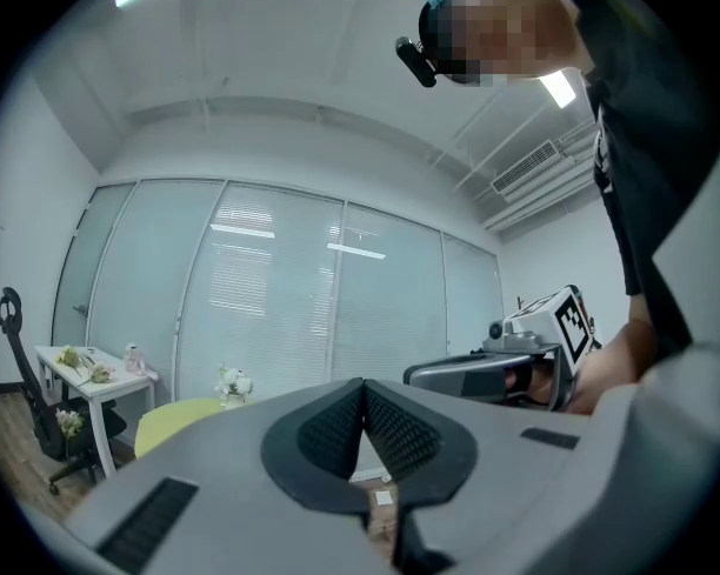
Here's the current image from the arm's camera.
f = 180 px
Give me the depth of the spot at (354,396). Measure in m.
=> Approximately 0.09 meters
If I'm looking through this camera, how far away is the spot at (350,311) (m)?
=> Approximately 1.37 meters
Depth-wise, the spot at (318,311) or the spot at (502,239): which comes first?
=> The spot at (318,311)
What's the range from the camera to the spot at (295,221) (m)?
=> Approximately 1.40 meters
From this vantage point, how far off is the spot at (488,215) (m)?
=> Approximately 2.33 meters
